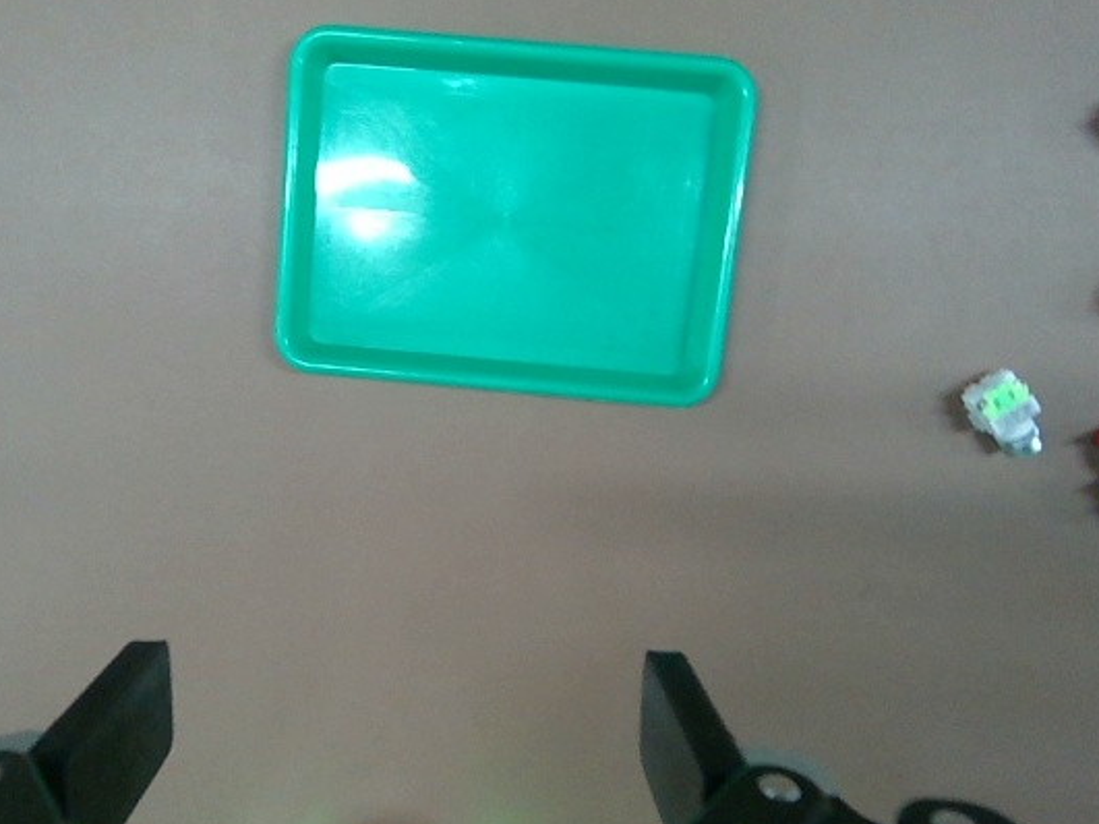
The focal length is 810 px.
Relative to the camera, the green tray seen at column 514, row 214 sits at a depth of 61 cm.
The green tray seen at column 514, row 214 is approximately 34 cm in width.
